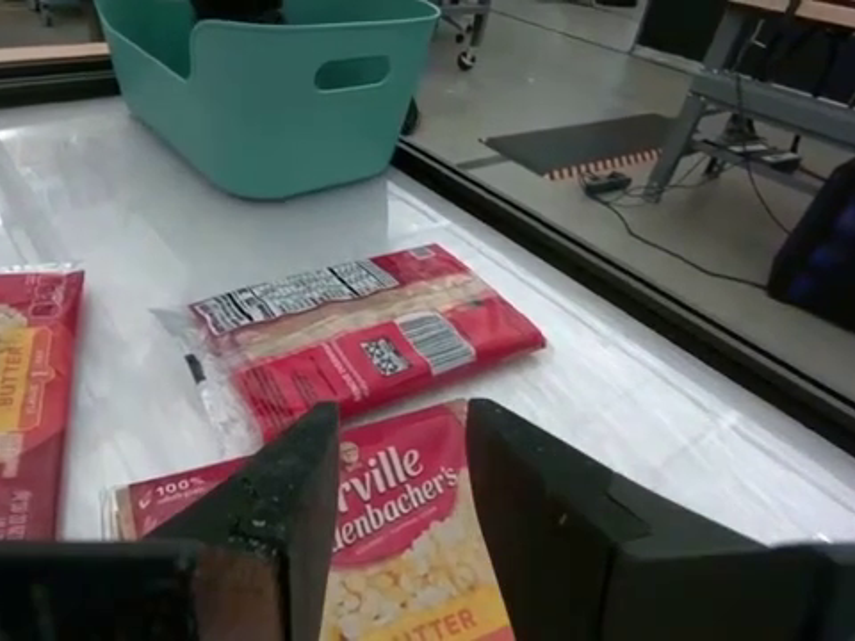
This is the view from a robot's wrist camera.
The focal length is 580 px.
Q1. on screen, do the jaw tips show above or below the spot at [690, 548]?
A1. Above.

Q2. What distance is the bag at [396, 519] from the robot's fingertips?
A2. Approximately 0.104 m.

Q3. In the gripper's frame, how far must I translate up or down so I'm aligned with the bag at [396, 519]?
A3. 0.078 m down.

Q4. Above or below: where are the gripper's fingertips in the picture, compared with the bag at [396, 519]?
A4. Above.

